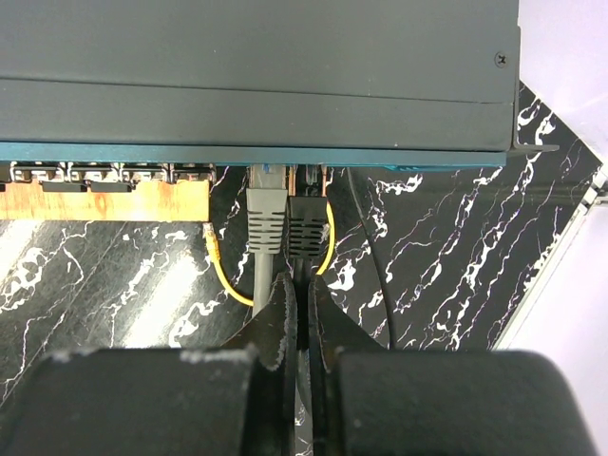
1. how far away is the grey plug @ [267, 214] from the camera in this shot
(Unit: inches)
About 5.0 inches.
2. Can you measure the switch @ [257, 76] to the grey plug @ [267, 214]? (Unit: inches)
Around 1.7 inches, point to point.
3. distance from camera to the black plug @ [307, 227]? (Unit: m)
I'd say 0.134 metres.
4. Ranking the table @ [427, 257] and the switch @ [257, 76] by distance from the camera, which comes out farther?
Looks like the table.
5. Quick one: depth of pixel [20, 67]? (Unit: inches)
Roughly 3.7 inches from the viewpoint.
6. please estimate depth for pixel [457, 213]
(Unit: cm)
Approximately 50.2 centimetres.
